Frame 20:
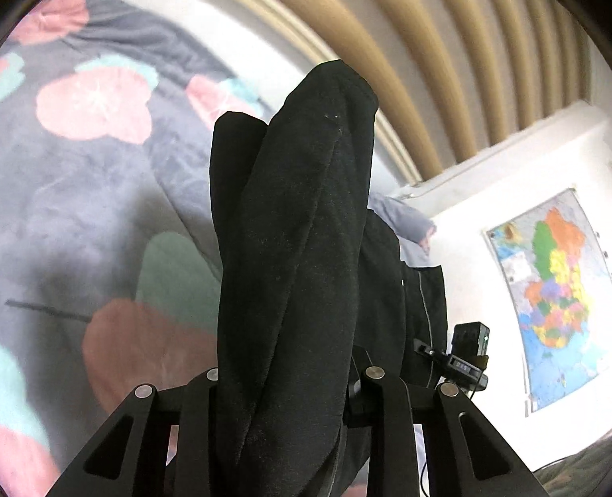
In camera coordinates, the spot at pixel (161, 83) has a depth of 38.5 centimeters.
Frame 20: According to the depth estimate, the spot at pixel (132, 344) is 20.3 centimeters from the camera.
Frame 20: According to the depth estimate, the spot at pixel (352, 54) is 54.4 centimeters from the camera.
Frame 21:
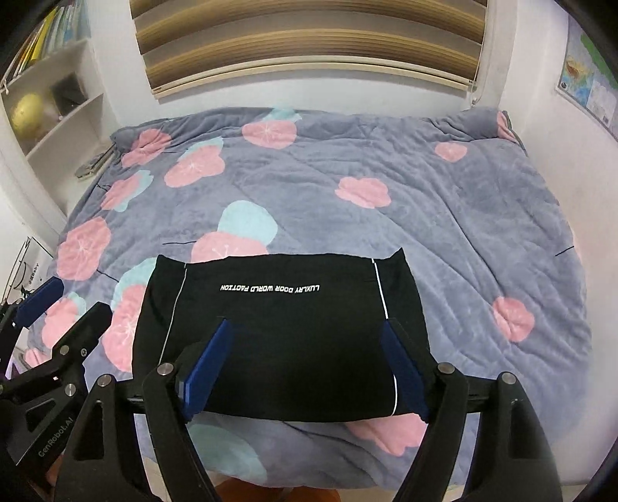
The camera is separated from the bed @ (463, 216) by 57.6 centimeters.
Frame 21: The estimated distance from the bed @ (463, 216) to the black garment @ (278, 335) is 59.1 centimeters.
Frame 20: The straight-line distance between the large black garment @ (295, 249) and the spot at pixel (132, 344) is 24.1 centimeters.
